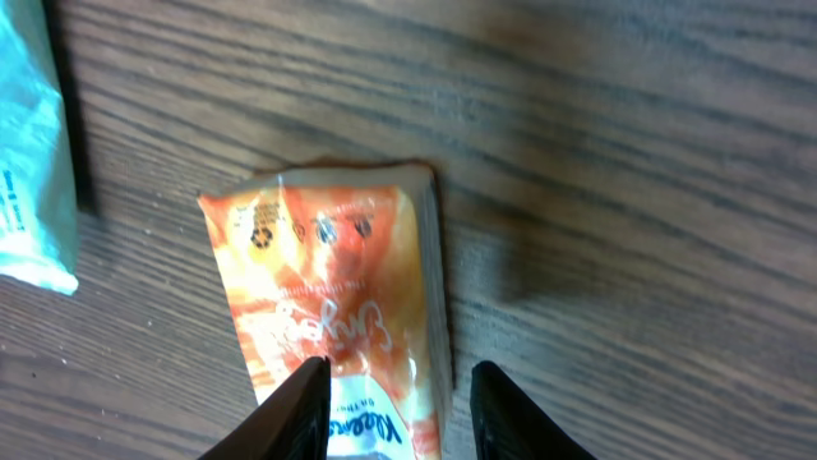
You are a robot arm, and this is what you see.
<question>Scanning the photo from left to right, which object comes up first: the teal pack at pixel [38, 196] or the orange packet at pixel [324, 234]?</question>
<answer>the teal pack</answer>
<question>Which way, left or right in the image, would the teal pack at pixel [38, 196] be shoved if the orange packet at pixel [324, 234] were pushed straight into it?</question>
<answer>left</answer>
